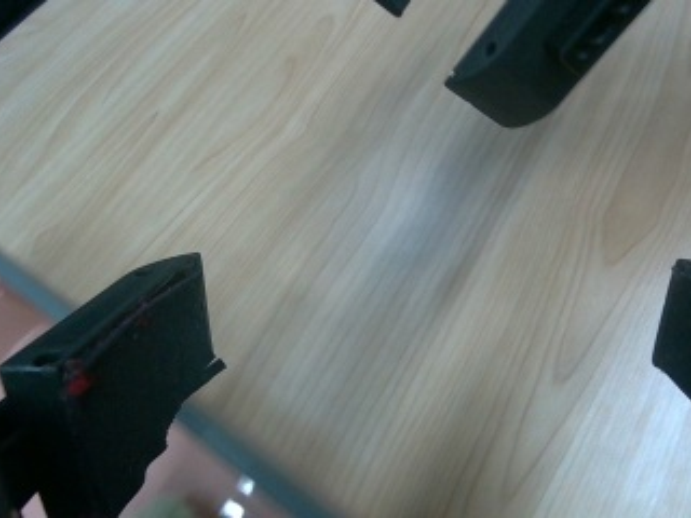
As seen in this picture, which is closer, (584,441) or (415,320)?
(584,441)

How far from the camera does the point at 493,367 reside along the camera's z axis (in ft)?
0.631

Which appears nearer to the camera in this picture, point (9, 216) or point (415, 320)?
point (415, 320)

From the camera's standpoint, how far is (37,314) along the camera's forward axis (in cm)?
24.8

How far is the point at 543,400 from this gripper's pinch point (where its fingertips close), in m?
0.104

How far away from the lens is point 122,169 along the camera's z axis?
0.300 metres

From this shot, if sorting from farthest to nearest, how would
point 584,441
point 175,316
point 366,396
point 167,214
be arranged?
point 167,214 > point 366,396 > point 584,441 > point 175,316

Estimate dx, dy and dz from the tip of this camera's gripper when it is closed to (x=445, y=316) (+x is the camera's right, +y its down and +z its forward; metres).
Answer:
(0.025, 0.018, 0.095)

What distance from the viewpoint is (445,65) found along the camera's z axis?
10.83 inches

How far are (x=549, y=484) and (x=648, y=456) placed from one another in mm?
38

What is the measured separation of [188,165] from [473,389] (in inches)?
8.13

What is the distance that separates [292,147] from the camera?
274 millimetres

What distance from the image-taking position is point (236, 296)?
0.239 metres

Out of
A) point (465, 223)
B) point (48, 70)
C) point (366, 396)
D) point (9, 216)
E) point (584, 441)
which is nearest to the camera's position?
point (584, 441)

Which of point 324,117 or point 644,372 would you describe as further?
point 324,117

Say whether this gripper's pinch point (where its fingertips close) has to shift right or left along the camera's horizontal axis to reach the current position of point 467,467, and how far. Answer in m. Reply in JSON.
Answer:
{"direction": "right", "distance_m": 0.028}

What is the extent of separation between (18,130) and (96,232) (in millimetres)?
125

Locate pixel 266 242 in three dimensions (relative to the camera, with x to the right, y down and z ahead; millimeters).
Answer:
(-40, -8, 249)

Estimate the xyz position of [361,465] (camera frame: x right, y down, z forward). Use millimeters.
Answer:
(7, 83, 189)

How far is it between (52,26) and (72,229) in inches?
8.33

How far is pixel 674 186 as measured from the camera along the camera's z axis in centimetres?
20.7

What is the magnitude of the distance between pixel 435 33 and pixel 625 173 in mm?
147

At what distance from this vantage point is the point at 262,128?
11.28 inches

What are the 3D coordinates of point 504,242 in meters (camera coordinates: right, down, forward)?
(0.075, -0.008, 0.216)

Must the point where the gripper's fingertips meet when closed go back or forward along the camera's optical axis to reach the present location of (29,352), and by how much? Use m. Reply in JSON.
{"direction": "back", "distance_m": 0.050}

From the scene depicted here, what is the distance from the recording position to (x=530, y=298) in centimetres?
20.1

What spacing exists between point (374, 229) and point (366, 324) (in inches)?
1.96
